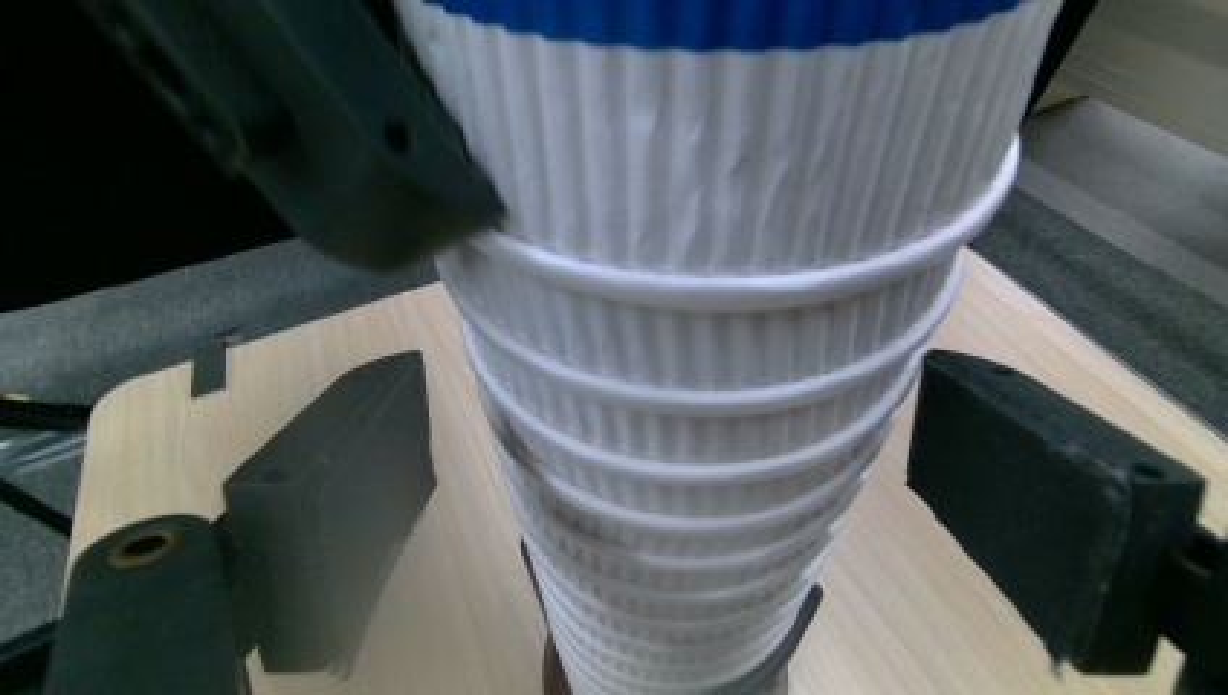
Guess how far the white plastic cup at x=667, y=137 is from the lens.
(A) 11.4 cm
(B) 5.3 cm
(B) 5.3 cm
